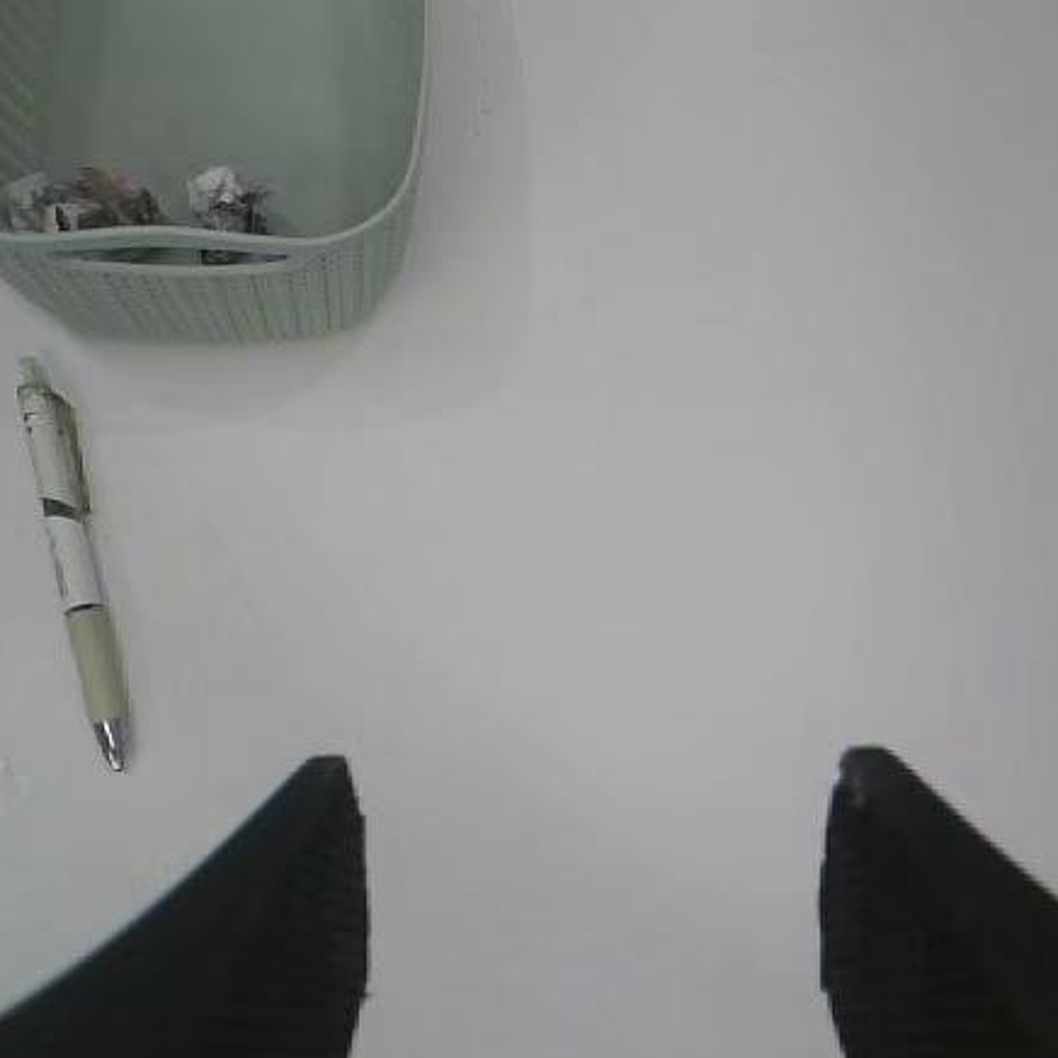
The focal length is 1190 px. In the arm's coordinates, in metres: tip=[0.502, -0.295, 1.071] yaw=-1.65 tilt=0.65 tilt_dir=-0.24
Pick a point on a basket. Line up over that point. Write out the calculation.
Basket: at (297, 95)
Spot straight below the gripper: (471, 789)
Offset right in the image ≈ -0.071 m
Offset up in the image ≈ 0.271 m
Image right, in the arm's axes = (cos(yaw), sin(yaw)) = (cos(-1.65), sin(-1.65)) = (-0.079, -0.997)
Image up, in the arm's axes = (-sin(yaw), cos(yaw)) = (0.997, -0.079)
Move = offset right · image right + offset up · image up = -0.071 · (-0.079, -0.997) + 0.271 · (0.997, -0.079) = (0.276, 0.049) m
Goal = tip + move = (0.502, -0.295) + (0.276, 0.049) = (0.778, -0.246) m
Length of the move = √(0.276² + 0.049²) = 0.280 m
Lined up already (within 0.02 m)? 0.280 ≥ 0.02, so no
